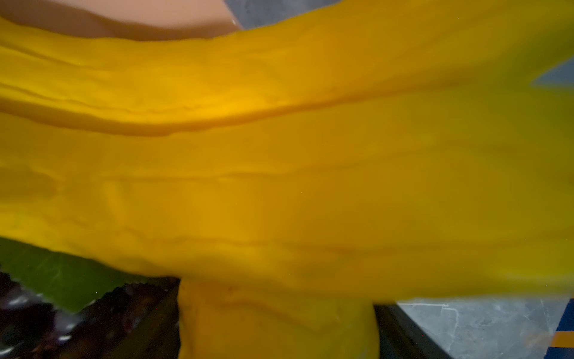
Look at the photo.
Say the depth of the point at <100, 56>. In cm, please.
It's roughly 6.4 centimetres from the lens.

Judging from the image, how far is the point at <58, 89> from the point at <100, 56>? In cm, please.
Straight line: 1.5 centimetres.

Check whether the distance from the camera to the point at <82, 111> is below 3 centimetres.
no

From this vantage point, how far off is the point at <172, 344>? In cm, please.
I'd say 7.2 centimetres.

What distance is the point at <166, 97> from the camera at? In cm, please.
Close to 6.3 centimetres.

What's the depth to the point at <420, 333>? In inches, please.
2.5 inches from the camera.

